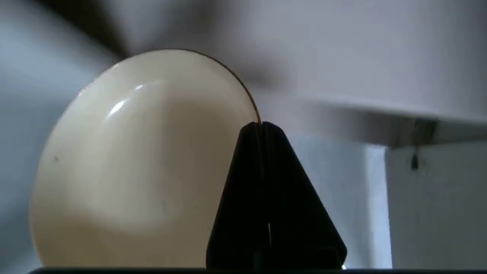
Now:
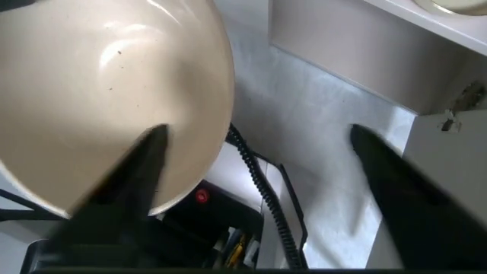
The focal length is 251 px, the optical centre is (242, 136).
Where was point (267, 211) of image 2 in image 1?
out of view
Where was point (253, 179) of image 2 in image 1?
out of view
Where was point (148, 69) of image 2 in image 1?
out of view
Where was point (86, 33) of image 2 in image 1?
out of view
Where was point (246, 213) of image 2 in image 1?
out of view
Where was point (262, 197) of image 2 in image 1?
out of view
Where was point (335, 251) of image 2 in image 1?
out of view
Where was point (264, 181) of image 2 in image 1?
out of view
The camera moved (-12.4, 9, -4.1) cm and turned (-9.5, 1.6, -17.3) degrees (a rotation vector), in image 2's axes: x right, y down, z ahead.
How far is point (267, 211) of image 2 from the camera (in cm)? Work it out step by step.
Same point in image 1: out of view, so can't triangulate
Depth: about 48.3 cm
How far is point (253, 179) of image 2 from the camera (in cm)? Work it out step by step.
Same point in image 1: out of view, so can't triangulate
Depth: about 47.2 cm
